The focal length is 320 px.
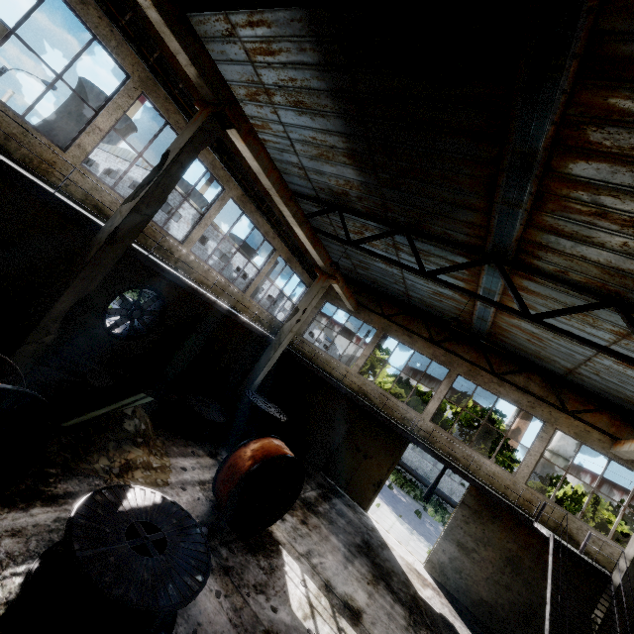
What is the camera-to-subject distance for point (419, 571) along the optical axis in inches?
476

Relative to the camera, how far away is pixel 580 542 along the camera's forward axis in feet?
37.3

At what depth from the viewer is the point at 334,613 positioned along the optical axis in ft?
22.8

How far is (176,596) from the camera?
3961 millimetres

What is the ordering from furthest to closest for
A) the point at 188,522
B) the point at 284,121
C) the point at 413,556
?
the point at 413,556
the point at 284,121
the point at 188,522

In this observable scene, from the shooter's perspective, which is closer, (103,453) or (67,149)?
(103,453)

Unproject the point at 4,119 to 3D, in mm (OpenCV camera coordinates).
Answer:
(-6851, -4332, 6949)

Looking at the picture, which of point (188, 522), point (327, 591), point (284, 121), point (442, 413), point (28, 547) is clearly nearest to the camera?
point (28, 547)

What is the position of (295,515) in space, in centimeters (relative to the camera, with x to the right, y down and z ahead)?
(-66, 620, 989)

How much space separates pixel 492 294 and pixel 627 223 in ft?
17.5

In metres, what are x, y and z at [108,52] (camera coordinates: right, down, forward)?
(-5.11, -6.49, 7.77)

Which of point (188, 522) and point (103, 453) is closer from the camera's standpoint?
point (188, 522)

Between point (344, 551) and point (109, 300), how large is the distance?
35.7ft

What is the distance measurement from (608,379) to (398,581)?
9992 mm

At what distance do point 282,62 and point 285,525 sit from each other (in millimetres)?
12007

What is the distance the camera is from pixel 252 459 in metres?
7.29

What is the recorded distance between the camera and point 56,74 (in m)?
7.29

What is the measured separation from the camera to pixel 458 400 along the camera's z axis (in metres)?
29.4

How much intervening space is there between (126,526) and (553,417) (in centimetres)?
1504

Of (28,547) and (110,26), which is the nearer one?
(28,547)

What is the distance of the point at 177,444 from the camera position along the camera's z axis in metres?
9.31

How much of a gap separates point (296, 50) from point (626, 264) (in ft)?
27.6

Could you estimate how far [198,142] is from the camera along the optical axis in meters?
7.26
